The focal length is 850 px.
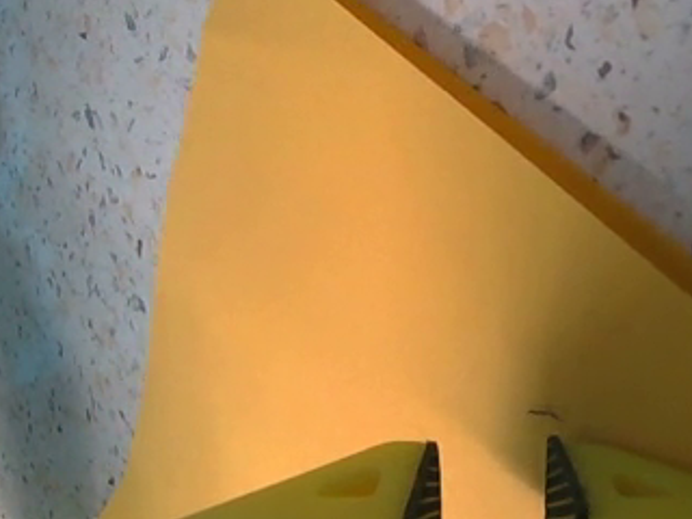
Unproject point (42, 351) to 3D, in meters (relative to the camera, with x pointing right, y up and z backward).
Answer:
(-0.072, -0.021, -0.220)

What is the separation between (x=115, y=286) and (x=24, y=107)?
52 millimetres

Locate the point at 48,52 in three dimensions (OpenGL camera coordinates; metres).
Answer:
(-0.062, 0.044, -0.187)

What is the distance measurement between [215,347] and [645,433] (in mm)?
84

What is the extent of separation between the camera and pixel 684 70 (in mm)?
76

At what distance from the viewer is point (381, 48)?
0.105 meters

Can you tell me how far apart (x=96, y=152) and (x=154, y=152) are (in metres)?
0.024

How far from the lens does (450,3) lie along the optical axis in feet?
0.320

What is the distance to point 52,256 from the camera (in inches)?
8.03

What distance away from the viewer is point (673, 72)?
0.077m

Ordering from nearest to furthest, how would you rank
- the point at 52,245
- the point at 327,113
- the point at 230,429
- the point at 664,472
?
the point at 664,472 → the point at 327,113 → the point at 230,429 → the point at 52,245

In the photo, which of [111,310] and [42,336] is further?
[42,336]

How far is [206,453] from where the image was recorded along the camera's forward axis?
0.531 ft

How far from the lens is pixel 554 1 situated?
86 mm

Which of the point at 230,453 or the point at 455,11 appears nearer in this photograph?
the point at 455,11

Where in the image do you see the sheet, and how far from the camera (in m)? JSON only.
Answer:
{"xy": [370, 269], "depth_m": 0.115}

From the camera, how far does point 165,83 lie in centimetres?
15.2
